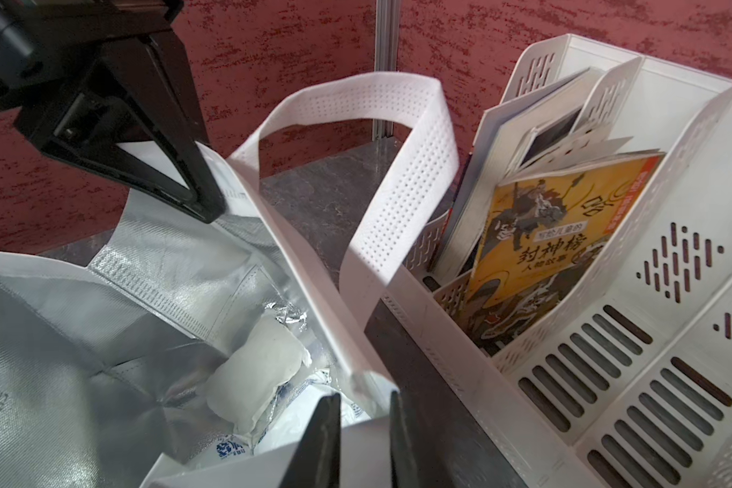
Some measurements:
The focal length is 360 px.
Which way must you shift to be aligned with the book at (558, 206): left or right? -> Right.
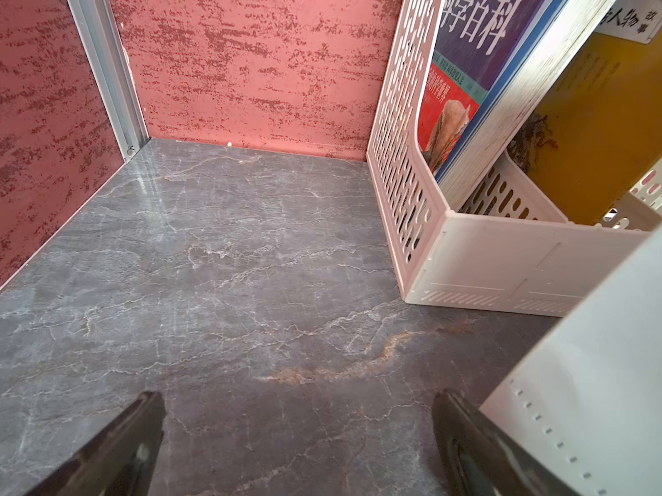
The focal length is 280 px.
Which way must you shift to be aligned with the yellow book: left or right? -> Right.
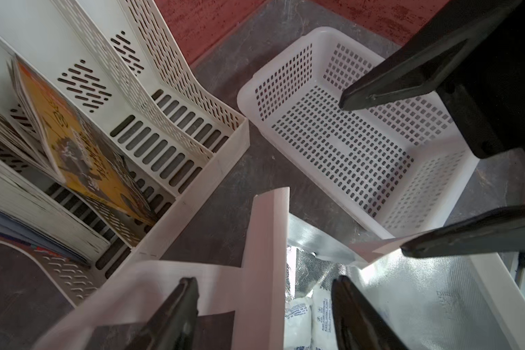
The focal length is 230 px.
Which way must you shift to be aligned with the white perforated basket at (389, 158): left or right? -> Right.
